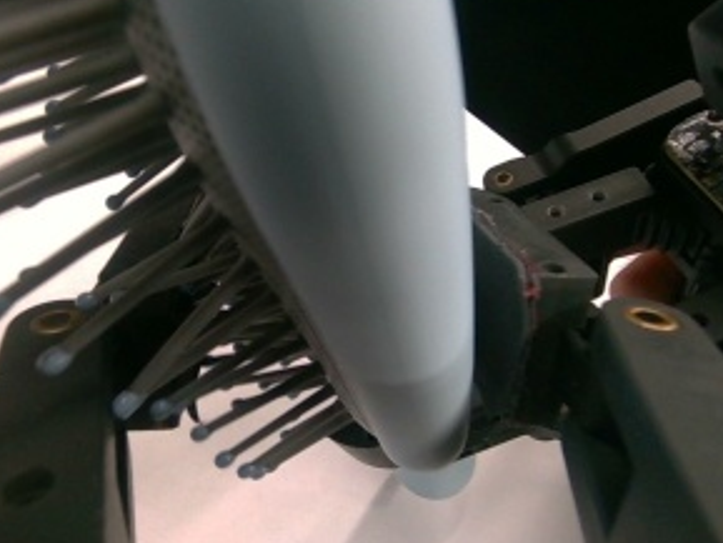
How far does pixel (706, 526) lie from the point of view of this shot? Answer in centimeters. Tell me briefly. The camera is separated from pixel (706, 526) by 5.1 cm.
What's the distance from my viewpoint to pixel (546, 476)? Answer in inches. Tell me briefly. Pixel (546, 476) has a depth from the camera of 10.7 in.
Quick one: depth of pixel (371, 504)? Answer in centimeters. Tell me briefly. The distance between the lens and pixel (371, 504) is 21.6 cm.
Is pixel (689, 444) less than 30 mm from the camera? nope
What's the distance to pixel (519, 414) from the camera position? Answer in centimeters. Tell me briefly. The distance between the lens and pixel (519, 414) is 10.8 cm.
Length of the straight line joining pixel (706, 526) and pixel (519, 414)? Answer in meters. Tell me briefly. The distance from pixel (706, 526) to pixel (519, 414) is 0.056 m.
